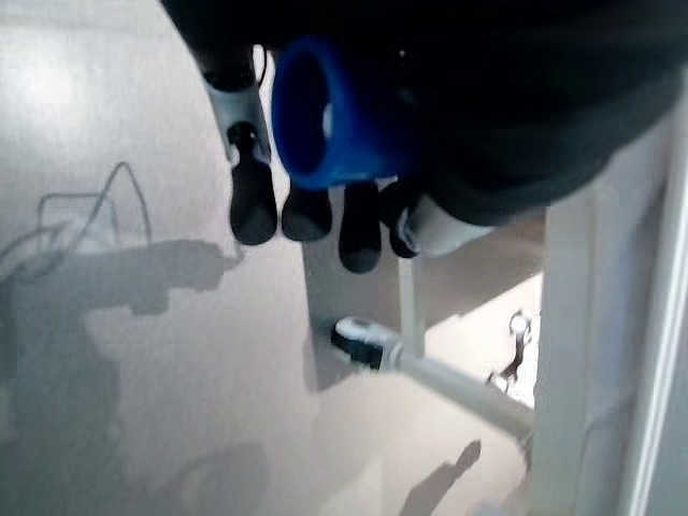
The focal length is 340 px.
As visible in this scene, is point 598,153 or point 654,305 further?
point 654,305

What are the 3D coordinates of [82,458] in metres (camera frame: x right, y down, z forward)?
(-0.382, 0.259, 0.475)

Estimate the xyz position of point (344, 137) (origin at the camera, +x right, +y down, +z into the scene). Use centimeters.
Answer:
(-0.2, -3.8, 9.0)

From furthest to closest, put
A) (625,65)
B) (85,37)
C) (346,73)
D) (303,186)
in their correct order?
(85,37) > (303,186) > (346,73) > (625,65)

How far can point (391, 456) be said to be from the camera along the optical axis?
2.697 feet

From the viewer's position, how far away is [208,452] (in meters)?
0.57

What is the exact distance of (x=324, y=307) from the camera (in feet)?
2.18

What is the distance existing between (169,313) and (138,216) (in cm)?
14.6

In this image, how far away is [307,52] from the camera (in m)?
0.08

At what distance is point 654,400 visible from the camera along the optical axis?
21.9 centimetres

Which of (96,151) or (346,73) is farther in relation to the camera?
(96,151)

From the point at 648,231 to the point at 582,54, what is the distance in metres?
0.20

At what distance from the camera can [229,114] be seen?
115 millimetres

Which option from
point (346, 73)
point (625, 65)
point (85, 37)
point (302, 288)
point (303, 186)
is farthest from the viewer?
point (302, 288)

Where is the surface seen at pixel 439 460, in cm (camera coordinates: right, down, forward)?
(24.5, 51.3, 93.4)

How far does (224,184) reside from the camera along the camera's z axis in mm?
531

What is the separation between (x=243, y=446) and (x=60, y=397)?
289 millimetres

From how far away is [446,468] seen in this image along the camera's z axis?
0.96m

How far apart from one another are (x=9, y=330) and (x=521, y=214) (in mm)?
570

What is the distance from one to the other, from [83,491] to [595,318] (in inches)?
26.34

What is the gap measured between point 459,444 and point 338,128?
42.65 inches

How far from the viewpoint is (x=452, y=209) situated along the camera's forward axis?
8.8 centimetres

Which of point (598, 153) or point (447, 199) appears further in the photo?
point (447, 199)
